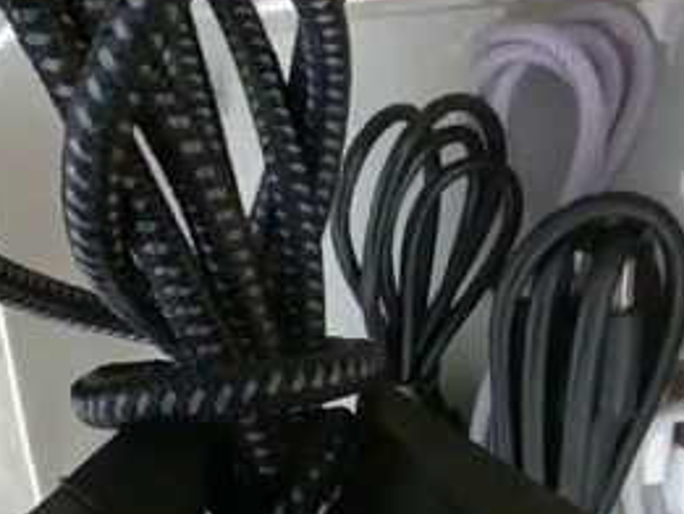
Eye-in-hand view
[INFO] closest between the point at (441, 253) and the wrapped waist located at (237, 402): The wrapped waist located at (237, 402)
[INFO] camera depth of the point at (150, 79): 0.077 meters
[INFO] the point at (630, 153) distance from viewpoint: 0.170 meters
